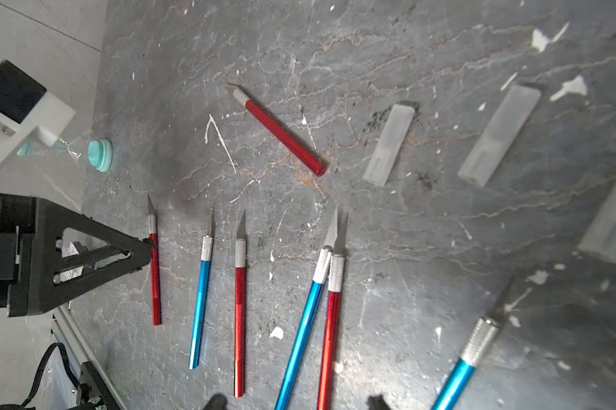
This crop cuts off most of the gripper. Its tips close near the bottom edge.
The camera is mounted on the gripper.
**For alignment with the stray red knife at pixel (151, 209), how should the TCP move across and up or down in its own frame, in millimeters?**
Left 174 mm / down 38 mm.

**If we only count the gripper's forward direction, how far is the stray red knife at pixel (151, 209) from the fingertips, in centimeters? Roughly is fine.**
About 26 cm.

